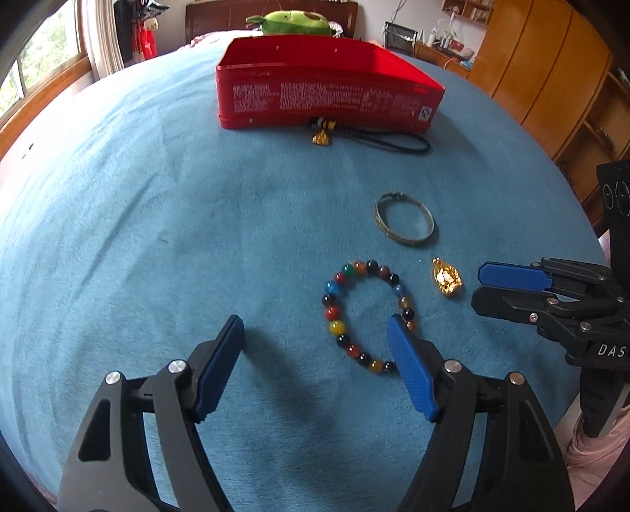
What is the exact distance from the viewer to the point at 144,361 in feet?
0.34

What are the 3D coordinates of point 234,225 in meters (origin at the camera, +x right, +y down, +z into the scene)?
(-0.054, -0.023, 0.155)

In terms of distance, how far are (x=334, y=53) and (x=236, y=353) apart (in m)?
0.46

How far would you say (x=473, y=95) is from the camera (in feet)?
1.54

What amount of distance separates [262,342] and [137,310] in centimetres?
8.3

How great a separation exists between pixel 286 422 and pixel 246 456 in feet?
0.10

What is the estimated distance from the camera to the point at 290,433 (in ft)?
0.33

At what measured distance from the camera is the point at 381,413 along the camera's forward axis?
111 mm

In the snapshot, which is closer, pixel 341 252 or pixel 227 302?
pixel 227 302

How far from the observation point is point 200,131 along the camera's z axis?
20.1 cm

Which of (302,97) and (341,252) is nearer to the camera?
(341,252)

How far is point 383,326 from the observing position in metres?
0.14

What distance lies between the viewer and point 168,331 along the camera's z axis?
0.12m

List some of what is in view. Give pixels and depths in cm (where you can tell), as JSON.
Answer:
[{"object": "red box", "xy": [327, 99], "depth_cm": 19.8}, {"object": "blue worktop", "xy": [118, 221], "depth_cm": 14.2}, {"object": "bead bracelet", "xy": [364, 315]}]

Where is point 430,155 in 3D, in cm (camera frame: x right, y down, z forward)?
(12.7, -11.5, 23.0)

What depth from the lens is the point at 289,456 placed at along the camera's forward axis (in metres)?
0.09

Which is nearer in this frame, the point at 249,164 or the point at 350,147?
the point at 249,164

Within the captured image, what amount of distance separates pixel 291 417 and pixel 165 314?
0.301 ft
